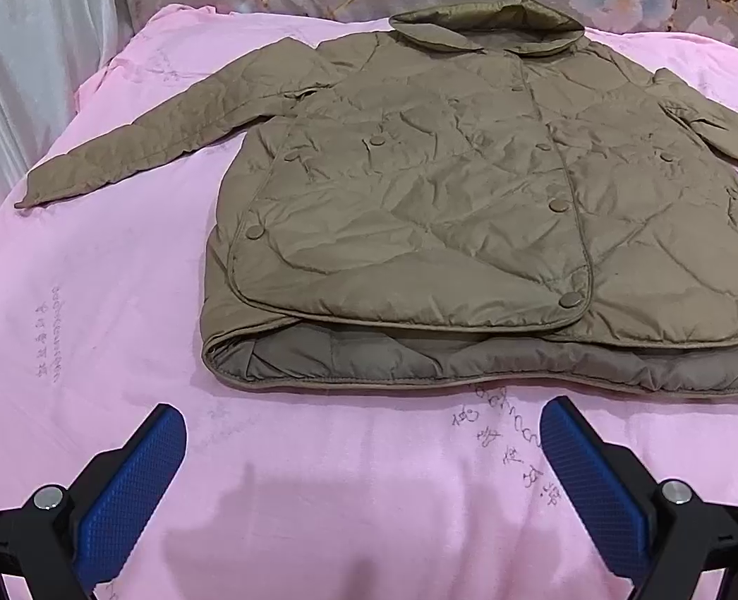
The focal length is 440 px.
From the camera, how far is the soft pink blanket @ column 78, row 312?
Answer: 29.9 cm
Which one is less deep in the scene, the spot at column 295, row 280 or the spot at column 619, row 354?
Answer: The spot at column 619, row 354
which is deeper the quilted khaki jacket @ column 473, row 213 or the spot at column 93, row 126
Answer: The spot at column 93, row 126
Please give distance of the soft pink blanket @ column 78, row 312 from the quilted khaki jacket @ column 473, row 213.
Answer: 31.7 cm
Looking at this photo, what's the depth of the spot at column 334, row 234?
Answer: 29.3 cm
